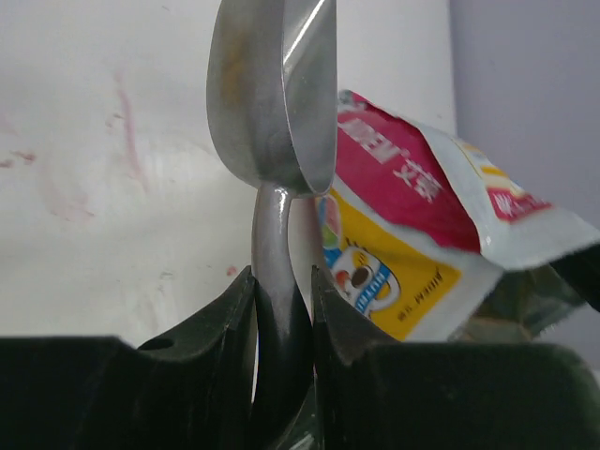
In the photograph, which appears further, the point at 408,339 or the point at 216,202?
the point at 216,202

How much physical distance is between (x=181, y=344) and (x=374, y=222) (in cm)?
28.7

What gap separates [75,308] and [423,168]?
0.322m

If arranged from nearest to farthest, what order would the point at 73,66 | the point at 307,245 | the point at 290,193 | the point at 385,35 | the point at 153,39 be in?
the point at 290,193
the point at 73,66
the point at 153,39
the point at 307,245
the point at 385,35

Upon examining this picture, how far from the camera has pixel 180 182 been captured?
36.1 cm

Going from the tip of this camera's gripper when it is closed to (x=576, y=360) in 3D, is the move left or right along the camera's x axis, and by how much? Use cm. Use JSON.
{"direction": "right", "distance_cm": 3.1}

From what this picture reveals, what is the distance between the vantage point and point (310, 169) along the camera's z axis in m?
0.166

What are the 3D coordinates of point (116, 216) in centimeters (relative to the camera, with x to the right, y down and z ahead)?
(-16.3, -1.2, 32.1)

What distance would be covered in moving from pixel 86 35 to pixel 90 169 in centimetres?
11.2

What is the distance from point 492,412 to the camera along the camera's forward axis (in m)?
0.030

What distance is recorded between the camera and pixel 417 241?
0.317m

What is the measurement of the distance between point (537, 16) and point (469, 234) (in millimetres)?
692

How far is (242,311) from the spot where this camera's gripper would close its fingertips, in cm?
5.2

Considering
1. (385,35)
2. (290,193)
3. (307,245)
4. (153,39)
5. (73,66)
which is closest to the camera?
(290,193)

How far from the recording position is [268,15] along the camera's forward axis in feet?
0.373

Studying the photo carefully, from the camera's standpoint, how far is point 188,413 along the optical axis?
0.188 ft

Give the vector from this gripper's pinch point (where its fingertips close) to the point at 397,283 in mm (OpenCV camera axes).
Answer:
(93, 31, 188)

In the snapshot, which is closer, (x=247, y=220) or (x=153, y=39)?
(x=153, y=39)

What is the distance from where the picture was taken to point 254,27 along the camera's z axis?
0.377 ft

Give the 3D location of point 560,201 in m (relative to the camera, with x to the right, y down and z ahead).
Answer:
(0.525, -0.058, 0.740)

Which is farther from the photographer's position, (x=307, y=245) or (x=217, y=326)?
(x=307, y=245)

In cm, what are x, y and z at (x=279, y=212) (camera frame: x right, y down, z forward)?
(-0.8, -0.6, 13.1)

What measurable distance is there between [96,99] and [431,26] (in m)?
0.640

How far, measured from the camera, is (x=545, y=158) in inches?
29.46

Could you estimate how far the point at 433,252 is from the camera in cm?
30.8

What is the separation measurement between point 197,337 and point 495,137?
88.8 cm

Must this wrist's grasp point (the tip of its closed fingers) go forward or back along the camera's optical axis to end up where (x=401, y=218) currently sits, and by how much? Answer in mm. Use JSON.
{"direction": "forward", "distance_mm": 178}
